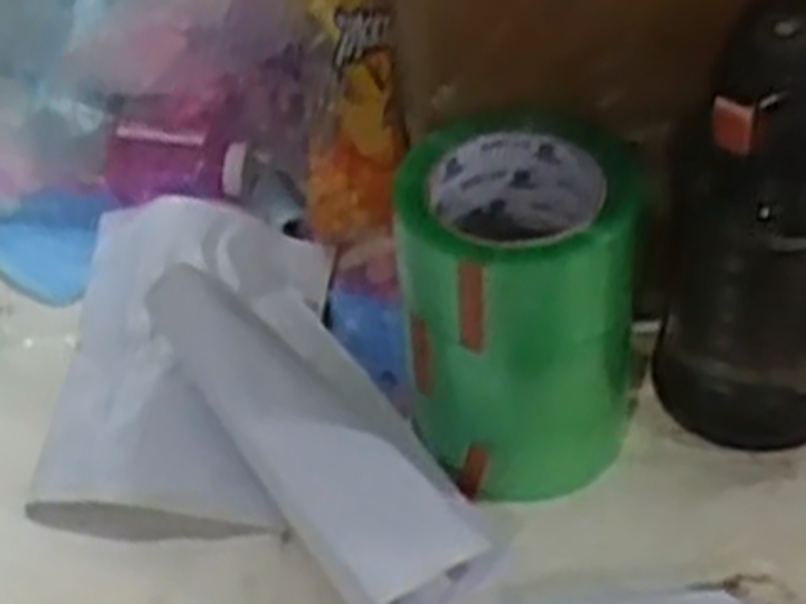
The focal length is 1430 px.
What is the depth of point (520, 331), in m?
0.631
